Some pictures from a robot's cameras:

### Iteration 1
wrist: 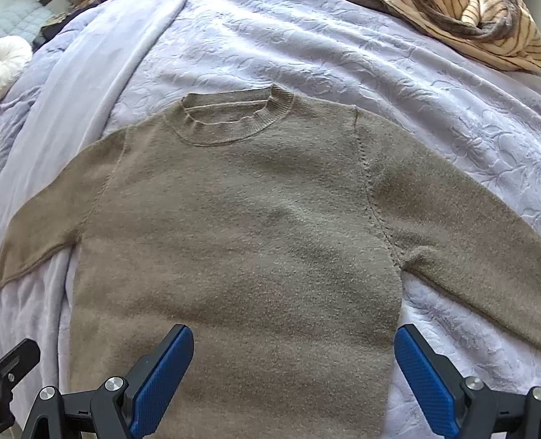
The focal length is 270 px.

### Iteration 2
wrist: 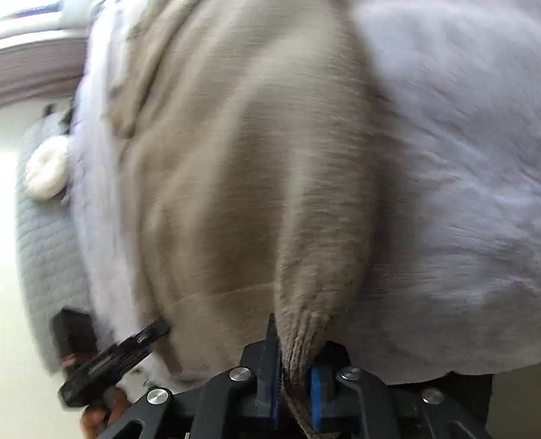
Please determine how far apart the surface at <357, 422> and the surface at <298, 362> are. 3.3 cm
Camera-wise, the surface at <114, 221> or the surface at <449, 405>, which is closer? The surface at <449, 405>

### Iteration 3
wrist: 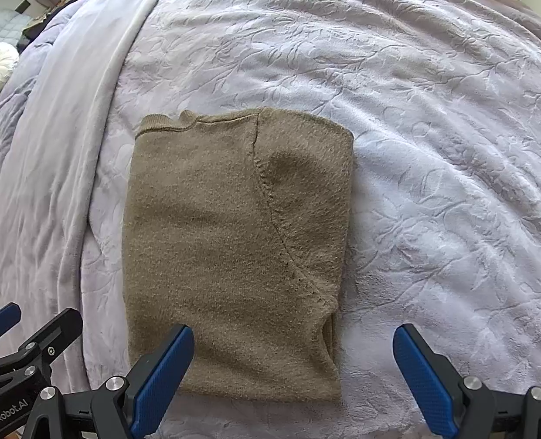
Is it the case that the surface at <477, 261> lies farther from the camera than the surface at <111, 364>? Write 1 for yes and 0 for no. 0
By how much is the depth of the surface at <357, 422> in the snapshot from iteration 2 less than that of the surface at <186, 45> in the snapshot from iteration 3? 30.4 cm
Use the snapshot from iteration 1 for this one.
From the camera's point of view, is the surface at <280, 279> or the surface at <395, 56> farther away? The surface at <395, 56>
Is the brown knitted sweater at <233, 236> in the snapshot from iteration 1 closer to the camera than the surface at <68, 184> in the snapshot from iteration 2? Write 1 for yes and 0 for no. 1
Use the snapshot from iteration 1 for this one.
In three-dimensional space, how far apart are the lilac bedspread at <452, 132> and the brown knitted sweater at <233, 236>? 28.7 cm
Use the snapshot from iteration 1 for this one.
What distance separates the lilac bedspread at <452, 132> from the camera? 26.4 cm
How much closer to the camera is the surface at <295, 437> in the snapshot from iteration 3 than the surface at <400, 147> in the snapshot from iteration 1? 8.8 cm
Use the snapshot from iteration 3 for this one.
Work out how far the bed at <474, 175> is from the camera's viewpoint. 21.8 cm
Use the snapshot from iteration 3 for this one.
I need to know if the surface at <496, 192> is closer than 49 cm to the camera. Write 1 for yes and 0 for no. 1
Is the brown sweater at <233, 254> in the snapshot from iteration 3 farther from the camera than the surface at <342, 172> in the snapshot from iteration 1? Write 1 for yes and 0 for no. 0
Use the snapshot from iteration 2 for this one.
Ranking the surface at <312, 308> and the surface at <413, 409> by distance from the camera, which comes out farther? The surface at <312, 308>
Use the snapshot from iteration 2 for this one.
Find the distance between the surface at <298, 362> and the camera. 8.6 cm
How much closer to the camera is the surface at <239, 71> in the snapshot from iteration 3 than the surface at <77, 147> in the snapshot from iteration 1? 5.8 cm
